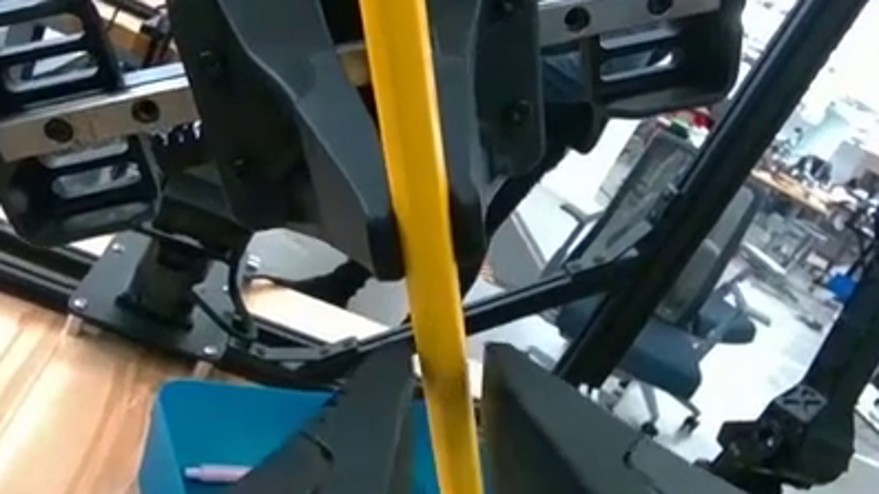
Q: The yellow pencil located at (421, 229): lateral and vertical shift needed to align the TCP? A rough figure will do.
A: left: 1 cm; up: 2 cm
